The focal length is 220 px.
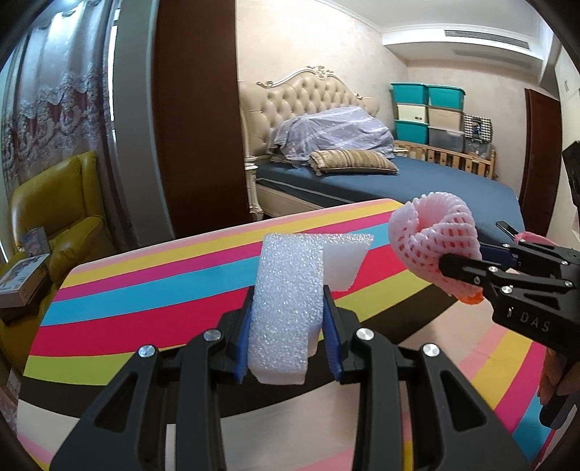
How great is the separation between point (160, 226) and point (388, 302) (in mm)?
1518

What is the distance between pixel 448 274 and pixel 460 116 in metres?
3.421

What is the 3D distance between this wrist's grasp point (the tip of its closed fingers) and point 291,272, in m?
0.021

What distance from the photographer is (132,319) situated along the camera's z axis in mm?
222

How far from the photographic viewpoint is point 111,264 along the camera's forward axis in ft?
1.089

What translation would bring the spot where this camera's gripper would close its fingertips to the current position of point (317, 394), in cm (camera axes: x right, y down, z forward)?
(2.2, 9.4, 1.9)

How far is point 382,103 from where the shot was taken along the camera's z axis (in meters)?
2.777

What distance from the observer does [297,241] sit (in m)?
0.132

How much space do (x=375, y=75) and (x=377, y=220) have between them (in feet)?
11.103

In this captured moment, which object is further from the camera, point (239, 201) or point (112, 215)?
point (112, 215)

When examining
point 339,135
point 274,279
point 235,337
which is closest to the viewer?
point 235,337

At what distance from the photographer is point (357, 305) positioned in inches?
9.39

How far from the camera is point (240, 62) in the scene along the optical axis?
4.989ft

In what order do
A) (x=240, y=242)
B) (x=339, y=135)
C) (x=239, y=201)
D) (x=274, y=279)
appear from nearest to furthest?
(x=274, y=279) < (x=240, y=242) < (x=239, y=201) < (x=339, y=135)

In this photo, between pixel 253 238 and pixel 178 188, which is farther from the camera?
pixel 178 188

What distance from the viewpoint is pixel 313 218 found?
17.83 inches

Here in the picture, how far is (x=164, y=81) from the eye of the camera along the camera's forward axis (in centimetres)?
44.0

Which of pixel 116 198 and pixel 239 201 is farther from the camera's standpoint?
pixel 116 198

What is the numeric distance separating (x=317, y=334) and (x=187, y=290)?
0.758 feet

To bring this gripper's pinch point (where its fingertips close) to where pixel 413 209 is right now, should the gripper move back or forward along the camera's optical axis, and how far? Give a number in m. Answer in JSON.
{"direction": "forward", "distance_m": 0.028}

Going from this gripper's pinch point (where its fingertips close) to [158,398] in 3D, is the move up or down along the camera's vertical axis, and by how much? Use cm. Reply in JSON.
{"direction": "down", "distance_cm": 1.8}

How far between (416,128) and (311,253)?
365.5 cm

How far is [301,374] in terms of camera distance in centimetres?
8.8

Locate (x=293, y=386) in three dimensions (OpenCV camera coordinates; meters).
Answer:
(0.003, 0.125, 0.159)

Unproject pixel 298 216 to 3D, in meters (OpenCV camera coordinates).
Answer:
(0.018, -0.044, 0.465)

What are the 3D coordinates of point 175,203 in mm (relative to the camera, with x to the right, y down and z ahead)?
(-345, -103, 604)

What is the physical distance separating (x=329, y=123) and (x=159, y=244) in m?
1.696
